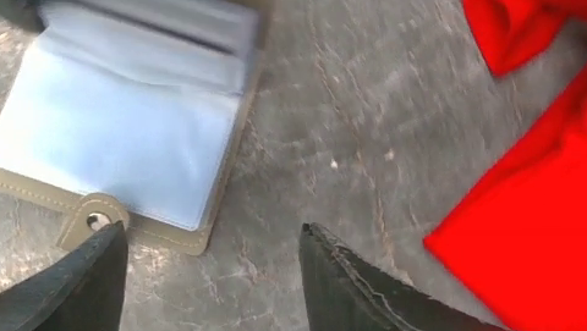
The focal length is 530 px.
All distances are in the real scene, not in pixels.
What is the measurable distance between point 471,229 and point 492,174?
0.089ft

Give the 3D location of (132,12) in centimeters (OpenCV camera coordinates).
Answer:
(-5.5, -5.3, 17.6)

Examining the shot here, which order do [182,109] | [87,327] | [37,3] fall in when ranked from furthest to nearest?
[182,109]
[37,3]
[87,327]

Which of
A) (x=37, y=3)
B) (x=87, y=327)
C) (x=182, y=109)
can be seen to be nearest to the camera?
(x=87, y=327)

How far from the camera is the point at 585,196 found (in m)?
0.228

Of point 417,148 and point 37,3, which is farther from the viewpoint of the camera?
point 417,148

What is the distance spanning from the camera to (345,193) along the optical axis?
0.764 ft

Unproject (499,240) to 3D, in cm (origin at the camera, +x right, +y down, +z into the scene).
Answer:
(8.1, 3.0, 22.5)

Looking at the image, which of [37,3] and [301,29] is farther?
[301,29]

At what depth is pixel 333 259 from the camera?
0.365ft

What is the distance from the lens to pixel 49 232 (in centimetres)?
22.2

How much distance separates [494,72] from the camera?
235 mm

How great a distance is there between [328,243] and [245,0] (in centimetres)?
9.9

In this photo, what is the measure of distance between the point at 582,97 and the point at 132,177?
7.35 inches

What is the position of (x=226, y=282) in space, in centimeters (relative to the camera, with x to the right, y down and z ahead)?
(-2.9, 5.1, 22.8)

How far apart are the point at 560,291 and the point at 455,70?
10.0cm

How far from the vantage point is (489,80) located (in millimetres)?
239

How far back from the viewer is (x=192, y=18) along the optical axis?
17.9cm

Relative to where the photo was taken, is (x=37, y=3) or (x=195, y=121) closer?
(x=37, y=3)

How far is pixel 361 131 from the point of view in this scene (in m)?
0.234

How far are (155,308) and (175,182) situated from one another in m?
0.056

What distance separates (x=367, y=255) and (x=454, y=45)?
0.319 ft

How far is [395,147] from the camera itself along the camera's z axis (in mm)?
235
